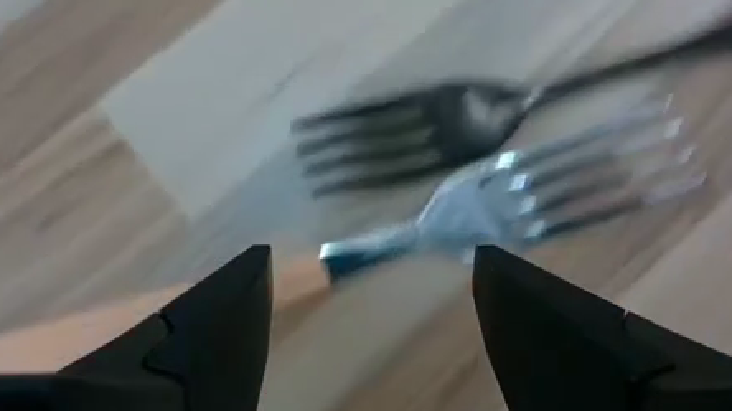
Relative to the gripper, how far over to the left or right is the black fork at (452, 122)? right 2.4 cm
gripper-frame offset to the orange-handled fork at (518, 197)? right 4.0 cm, up 0.3 cm and forward 3.3 cm
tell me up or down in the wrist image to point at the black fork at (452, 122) up
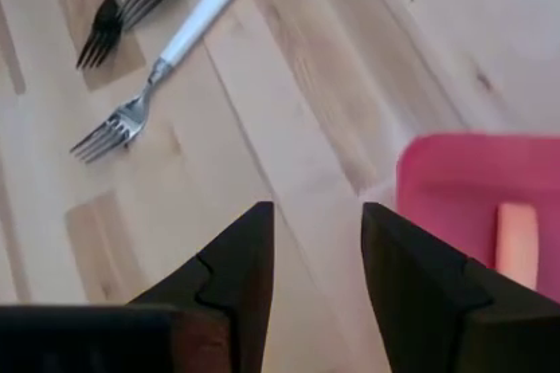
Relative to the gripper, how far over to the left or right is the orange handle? right 11.4 cm
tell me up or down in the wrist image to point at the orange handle down
